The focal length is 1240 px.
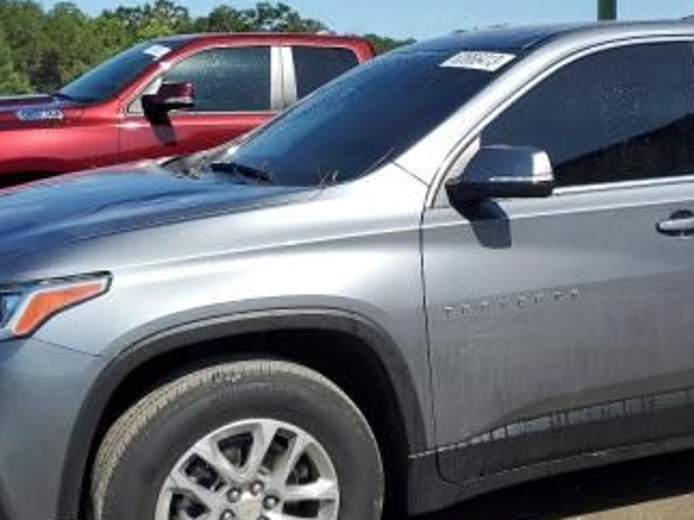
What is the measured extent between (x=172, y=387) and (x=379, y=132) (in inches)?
44.2

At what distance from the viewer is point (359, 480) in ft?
12.0

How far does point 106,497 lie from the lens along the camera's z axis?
11.1 feet

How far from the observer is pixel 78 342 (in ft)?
10.8

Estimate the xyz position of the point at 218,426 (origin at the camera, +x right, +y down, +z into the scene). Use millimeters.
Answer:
(-351, 457, 3456)

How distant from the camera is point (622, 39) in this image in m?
4.14

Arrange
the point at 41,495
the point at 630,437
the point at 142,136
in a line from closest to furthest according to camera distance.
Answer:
the point at 41,495 → the point at 630,437 → the point at 142,136

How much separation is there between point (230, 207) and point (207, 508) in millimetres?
847

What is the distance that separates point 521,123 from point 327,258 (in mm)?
829

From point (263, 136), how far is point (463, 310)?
4.33 feet

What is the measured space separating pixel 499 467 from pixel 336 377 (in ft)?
1.94

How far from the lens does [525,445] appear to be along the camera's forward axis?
386 cm

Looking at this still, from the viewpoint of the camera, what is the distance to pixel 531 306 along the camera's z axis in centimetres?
378

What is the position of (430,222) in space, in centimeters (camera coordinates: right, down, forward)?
(25, -11, 370)

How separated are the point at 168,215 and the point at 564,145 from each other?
1290mm

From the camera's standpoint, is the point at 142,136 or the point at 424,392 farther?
the point at 142,136

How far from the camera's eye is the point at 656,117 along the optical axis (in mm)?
4117

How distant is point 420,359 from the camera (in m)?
3.66

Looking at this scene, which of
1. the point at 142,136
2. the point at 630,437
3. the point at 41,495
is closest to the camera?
the point at 41,495

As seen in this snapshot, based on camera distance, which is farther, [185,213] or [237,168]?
[237,168]

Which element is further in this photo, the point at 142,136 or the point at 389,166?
the point at 142,136

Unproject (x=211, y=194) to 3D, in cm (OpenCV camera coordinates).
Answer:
(-40, -20, 379)

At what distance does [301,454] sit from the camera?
11.8 feet
